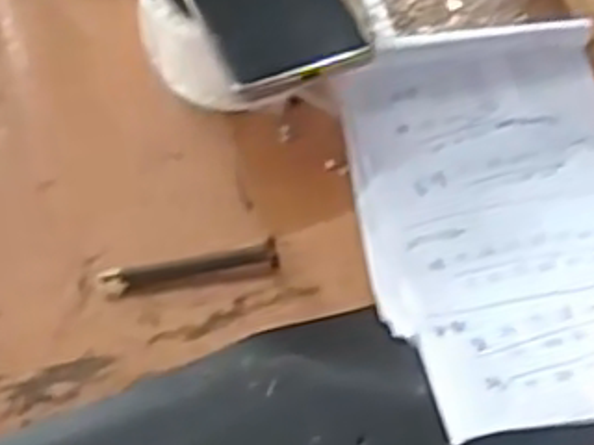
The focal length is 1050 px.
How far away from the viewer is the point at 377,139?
1.778ft

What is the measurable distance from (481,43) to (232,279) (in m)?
0.18

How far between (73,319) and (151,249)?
5.2 cm

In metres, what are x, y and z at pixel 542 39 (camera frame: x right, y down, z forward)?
(0.130, -0.096, 0.545)

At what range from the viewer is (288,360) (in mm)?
467

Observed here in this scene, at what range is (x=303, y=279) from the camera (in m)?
0.51

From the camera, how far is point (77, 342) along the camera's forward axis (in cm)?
49.4

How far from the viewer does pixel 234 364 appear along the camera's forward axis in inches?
18.33

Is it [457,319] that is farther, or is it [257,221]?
[257,221]

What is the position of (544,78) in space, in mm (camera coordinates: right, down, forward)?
(131, -76, 546)

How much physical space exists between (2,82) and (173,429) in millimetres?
250

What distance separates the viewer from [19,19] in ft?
2.04

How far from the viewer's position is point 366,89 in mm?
549

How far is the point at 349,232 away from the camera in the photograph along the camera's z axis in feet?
1.71

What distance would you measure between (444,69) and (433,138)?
0.126ft

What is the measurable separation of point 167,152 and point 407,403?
0.20 meters

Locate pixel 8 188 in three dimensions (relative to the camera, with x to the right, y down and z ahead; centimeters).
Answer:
(-15.0, -1.8, 54.8)

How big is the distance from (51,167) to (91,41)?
3.59 inches

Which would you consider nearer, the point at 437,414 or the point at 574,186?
the point at 437,414

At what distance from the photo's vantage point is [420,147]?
1.768 ft

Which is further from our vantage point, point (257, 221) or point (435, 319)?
point (257, 221)
